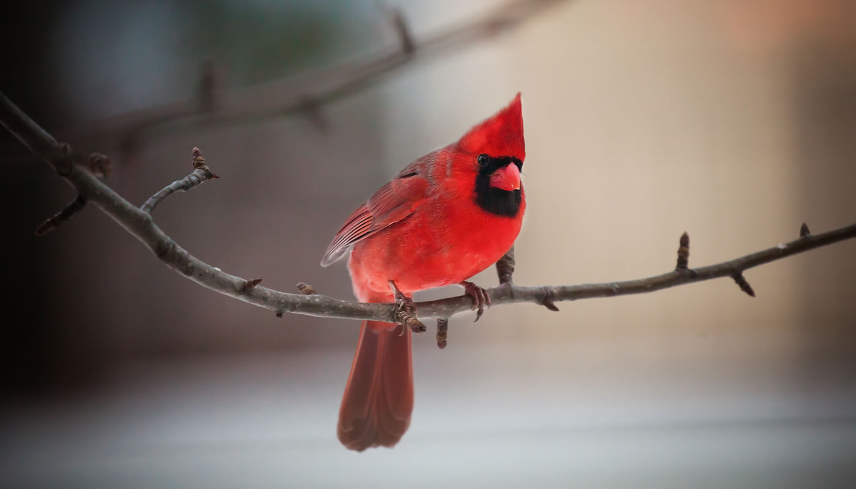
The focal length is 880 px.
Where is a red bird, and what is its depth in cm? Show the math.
Location: (424, 255)
Edge pixels: (339, 437), (519, 93)
Apparent span = sqrt((519 - 339)^2 + (437 - 93)^2) = 388 px
True span: about 21.0 cm
Distance from the camera = focal length * true span / apparent span = 880 * 21.0 / 388 = 47.6 cm
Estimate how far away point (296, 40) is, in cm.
62.0
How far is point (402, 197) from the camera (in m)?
0.483
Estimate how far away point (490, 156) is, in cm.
44.2
